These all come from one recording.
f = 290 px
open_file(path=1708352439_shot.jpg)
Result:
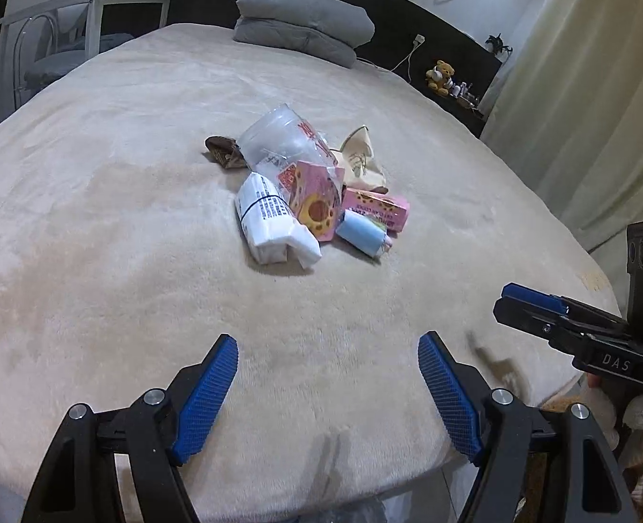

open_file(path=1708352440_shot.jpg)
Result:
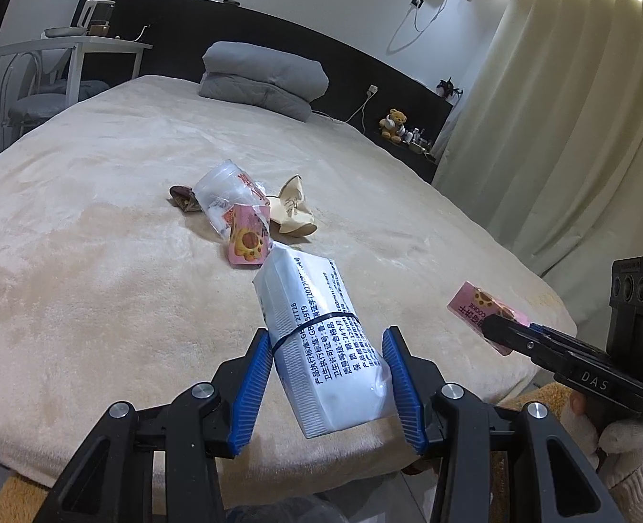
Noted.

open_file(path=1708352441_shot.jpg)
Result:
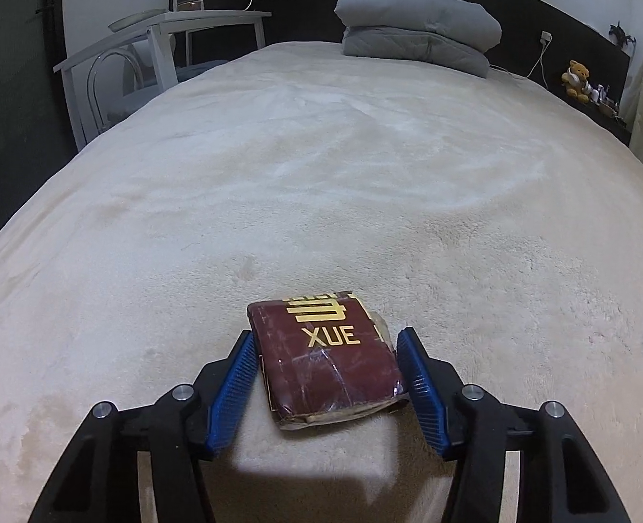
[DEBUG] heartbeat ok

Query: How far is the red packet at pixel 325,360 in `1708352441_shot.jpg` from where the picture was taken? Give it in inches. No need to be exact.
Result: Roughly 4 inches from the viewpoint.
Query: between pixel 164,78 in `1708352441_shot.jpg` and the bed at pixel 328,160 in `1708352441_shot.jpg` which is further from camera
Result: Pixel 164,78 in `1708352441_shot.jpg` is farther.
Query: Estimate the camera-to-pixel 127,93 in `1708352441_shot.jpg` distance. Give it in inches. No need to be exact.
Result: Approximately 43 inches.
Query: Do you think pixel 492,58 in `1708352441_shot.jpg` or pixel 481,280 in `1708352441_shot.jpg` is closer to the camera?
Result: Looks like pixel 481,280 in `1708352441_shot.jpg`.
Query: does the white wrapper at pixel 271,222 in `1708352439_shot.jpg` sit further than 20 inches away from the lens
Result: No
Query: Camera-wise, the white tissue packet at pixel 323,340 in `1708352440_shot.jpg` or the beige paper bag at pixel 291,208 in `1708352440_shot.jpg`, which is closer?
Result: The white tissue packet is nearer the lens.
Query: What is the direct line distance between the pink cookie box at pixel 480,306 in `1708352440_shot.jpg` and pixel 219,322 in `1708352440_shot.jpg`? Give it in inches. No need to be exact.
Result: Roughly 8 inches in a straight line.
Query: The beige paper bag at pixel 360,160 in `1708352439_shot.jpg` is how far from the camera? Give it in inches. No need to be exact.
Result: 12 inches.
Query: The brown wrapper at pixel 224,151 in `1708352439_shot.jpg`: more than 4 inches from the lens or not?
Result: Yes
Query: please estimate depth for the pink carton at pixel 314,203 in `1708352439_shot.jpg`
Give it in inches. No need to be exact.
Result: Depth: 9 inches.
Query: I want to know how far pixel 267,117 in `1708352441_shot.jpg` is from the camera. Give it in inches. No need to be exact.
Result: 13 inches.
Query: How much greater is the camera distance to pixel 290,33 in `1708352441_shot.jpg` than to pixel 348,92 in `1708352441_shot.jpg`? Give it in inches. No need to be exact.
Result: The gap is 33 inches.
